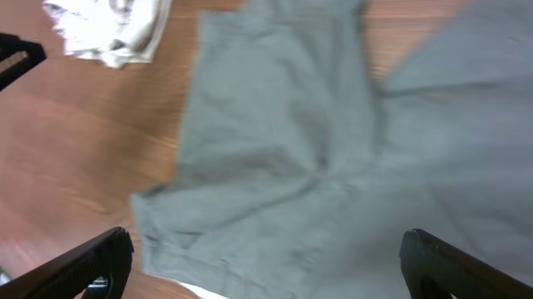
[INFO] the grey shorts seen at (330, 162) fingertip range: 10.7 inches
